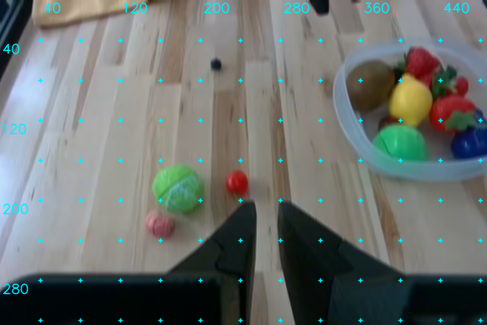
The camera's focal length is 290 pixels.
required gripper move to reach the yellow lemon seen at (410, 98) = right 16.3 cm, up 1.8 cm, forward 21.5 cm
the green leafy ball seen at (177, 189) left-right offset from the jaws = left 7.5 cm
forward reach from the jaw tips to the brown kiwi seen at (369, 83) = 22.9 cm
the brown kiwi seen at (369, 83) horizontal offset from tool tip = right 12.3 cm
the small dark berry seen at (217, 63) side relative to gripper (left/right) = left
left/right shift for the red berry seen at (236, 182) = left 2.0 cm
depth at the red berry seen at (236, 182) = 30.1 cm
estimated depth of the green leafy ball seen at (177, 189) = 27.9 cm
